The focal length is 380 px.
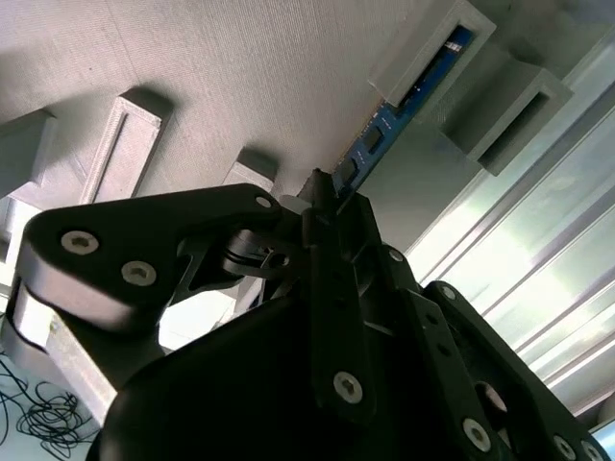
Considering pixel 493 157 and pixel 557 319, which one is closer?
pixel 493 157

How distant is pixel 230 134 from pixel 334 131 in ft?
0.136

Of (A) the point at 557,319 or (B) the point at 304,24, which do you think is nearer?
(B) the point at 304,24

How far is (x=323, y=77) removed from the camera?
0.140m

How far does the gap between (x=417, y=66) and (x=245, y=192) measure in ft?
0.214

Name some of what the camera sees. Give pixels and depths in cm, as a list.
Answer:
- fixture block (414, 60): 11.6 cm

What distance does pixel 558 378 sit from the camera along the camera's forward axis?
23.5cm

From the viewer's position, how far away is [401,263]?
0.121m

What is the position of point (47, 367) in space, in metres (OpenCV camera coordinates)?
(-0.052, 0.028, 0.076)

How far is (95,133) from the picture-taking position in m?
0.152

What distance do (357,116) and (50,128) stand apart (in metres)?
0.122

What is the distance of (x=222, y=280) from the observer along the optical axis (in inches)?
4.47

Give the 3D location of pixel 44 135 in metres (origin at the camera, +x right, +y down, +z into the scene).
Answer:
(-0.105, -0.037, 0.150)

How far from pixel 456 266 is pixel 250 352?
0.147m

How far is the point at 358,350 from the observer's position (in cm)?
7.5

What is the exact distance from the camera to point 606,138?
15.7 cm

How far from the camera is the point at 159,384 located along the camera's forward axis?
59mm

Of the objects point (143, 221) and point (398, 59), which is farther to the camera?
point (398, 59)
